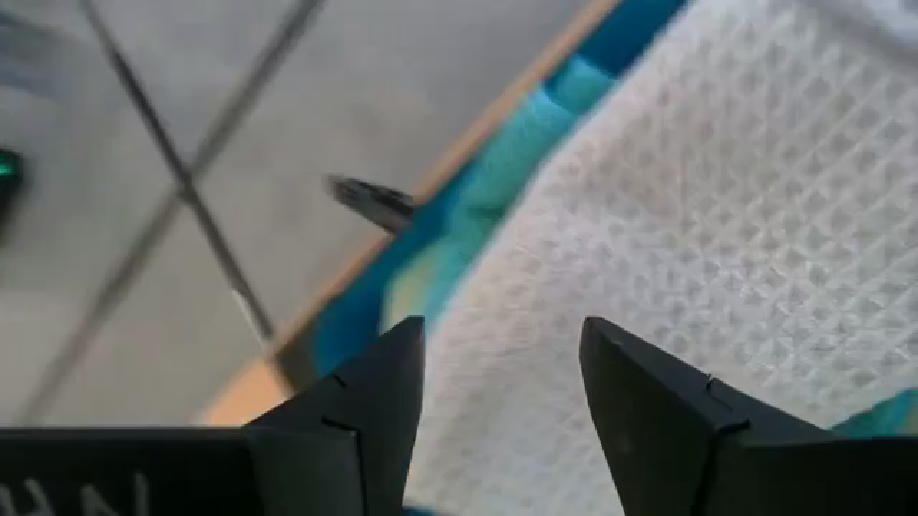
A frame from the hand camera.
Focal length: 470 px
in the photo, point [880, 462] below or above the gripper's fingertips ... below
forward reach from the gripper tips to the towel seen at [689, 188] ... 4.2 cm
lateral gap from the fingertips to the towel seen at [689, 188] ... 5.8 cm right
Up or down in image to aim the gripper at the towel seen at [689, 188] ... up
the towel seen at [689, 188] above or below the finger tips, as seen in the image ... above
